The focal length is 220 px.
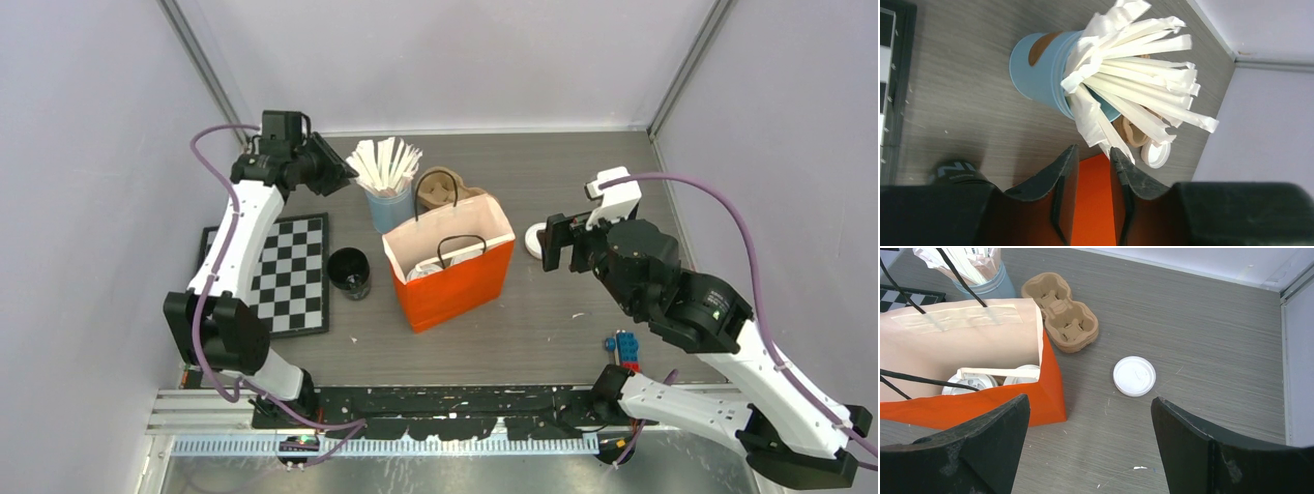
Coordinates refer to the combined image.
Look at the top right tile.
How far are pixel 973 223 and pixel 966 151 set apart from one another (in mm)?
340

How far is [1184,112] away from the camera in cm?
23.2

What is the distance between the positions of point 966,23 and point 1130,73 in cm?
21.8

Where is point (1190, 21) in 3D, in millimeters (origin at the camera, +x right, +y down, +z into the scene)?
(239, -263, 564)

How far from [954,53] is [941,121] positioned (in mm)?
91

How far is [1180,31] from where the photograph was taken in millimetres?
553

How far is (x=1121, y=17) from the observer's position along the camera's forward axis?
16.0 cm

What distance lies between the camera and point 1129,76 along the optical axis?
25.5cm

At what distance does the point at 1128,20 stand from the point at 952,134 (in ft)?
0.917

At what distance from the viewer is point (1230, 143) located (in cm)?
80.3

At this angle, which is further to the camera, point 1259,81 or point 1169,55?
point 1259,81

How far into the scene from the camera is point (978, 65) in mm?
300

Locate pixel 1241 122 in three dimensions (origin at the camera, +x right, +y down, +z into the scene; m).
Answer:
(0.521, -0.006, 0.792)

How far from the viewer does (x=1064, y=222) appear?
8.6 centimetres

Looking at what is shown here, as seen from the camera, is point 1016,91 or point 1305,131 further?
point 1305,131

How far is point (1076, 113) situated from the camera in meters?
0.180

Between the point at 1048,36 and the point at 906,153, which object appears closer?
the point at 1048,36
